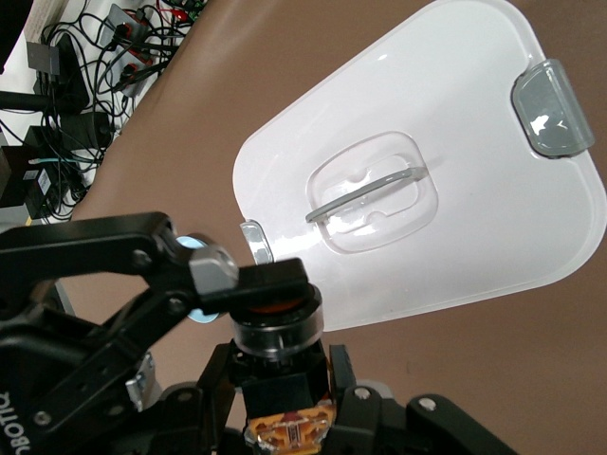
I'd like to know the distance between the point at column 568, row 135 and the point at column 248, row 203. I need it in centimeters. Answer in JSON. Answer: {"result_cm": 31.6}
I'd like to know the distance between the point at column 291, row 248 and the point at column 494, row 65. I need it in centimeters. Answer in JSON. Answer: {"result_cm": 25.7}
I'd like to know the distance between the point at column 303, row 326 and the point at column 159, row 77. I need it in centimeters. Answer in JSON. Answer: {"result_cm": 76.1}
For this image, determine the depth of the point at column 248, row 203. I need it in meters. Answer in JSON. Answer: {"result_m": 0.442}
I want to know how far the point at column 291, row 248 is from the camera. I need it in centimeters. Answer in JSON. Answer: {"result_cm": 41.5}
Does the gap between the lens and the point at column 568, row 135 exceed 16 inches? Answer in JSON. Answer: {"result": false}
